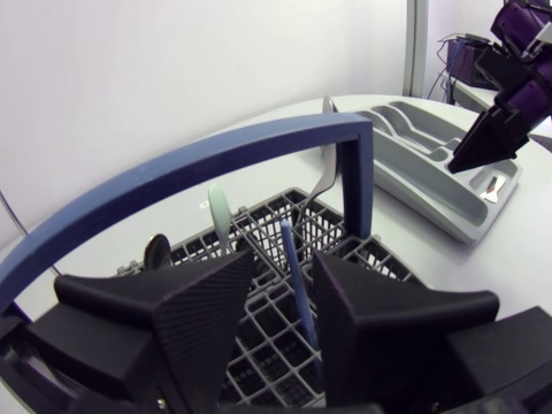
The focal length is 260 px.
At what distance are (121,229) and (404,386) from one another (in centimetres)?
45.9

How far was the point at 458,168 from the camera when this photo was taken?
0.736ft

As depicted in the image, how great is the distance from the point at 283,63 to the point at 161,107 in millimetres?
374

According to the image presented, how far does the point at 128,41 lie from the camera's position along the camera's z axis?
1.375ft

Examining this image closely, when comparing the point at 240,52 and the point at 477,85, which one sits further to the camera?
the point at 477,85

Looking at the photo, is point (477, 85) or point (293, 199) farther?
point (477, 85)

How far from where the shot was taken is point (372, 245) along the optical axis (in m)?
0.165

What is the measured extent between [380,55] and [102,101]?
1010 mm

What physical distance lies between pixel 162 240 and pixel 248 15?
652 mm

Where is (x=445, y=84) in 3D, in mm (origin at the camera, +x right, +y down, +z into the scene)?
(900, -647, 1065)

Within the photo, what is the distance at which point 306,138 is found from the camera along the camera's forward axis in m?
0.099

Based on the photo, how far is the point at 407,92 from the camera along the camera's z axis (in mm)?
763

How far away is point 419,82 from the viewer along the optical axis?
0.722 m

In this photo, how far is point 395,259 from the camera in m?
0.152

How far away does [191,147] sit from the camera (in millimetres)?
86

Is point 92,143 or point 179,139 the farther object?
point 179,139

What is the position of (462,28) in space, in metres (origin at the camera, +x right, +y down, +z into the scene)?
(1.344, -1.293, 1.192)
